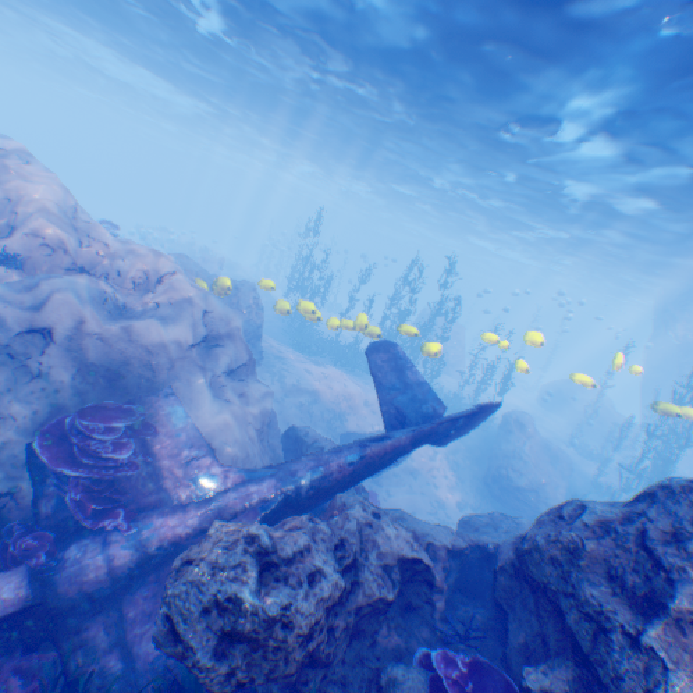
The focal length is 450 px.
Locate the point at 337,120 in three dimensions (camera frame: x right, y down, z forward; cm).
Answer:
(-55, -1245, 2438)

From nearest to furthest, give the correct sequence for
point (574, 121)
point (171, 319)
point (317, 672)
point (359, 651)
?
point (317, 672)
point (359, 651)
point (171, 319)
point (574, 121)

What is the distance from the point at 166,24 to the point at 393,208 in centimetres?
3248

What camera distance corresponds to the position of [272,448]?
11.4 metres

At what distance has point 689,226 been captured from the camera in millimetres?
20396

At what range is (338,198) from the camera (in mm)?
59221

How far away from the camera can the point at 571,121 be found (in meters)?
14.8

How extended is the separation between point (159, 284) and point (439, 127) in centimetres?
1467

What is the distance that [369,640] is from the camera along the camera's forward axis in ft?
20.6

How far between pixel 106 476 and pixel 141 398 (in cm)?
173

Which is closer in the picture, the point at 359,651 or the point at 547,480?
the point at 359,651

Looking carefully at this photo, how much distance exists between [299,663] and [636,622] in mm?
3677

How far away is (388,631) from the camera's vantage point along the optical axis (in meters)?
6.43

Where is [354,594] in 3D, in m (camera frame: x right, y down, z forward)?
(0.09, 3.28, 5.93)

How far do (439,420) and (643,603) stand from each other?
4738mm

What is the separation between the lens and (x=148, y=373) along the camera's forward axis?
30.0 feet

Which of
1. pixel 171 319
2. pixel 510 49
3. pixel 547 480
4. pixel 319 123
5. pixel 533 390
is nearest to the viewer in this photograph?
pixel 171 319

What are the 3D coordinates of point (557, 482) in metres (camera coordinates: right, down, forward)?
(9.95, 6.43, 21.60)

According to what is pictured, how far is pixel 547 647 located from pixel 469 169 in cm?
2318

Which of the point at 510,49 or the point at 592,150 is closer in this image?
the point at 510,49

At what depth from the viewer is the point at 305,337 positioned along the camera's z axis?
2751 cm

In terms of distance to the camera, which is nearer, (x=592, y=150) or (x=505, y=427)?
(x=592, y=150)

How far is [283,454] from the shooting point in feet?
40.4
